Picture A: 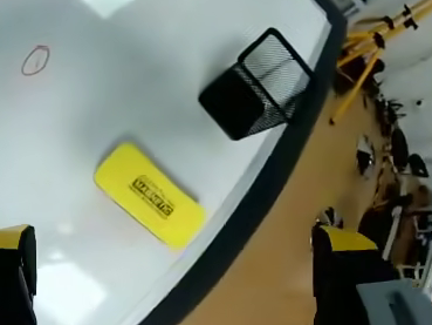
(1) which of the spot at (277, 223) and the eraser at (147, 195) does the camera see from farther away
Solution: the spot at (277, 223)
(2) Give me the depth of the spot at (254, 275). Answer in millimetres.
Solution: 1229 mm
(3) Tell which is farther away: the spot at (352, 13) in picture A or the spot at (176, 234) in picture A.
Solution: the spot at (352, 13) in picture A
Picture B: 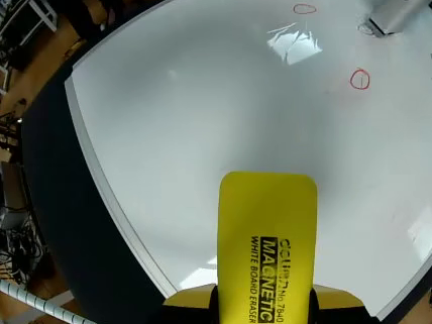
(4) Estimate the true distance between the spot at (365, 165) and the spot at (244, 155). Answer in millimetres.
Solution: 137 mm
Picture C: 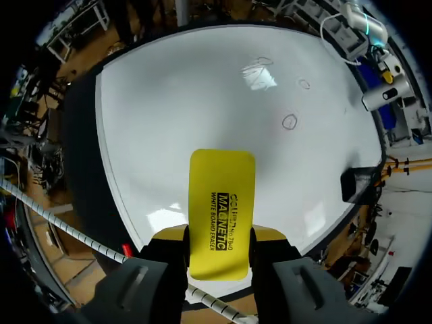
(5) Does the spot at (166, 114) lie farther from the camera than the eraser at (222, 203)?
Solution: yes
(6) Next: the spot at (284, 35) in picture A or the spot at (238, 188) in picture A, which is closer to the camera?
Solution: the spot at (238, 188) in picture A
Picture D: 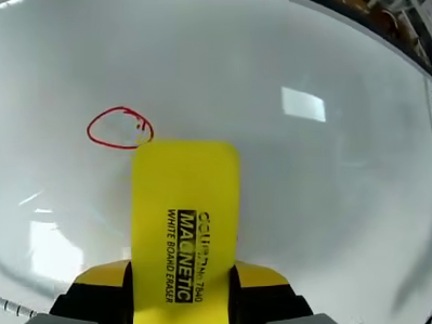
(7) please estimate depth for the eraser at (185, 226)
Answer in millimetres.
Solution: 90 mm
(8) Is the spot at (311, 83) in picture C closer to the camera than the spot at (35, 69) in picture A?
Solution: no
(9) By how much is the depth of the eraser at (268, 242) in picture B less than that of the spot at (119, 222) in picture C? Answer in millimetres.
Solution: 108 mm
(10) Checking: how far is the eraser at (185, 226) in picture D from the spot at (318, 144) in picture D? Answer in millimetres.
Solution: 118 mm
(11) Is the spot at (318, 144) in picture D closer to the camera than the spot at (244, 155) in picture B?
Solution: yes
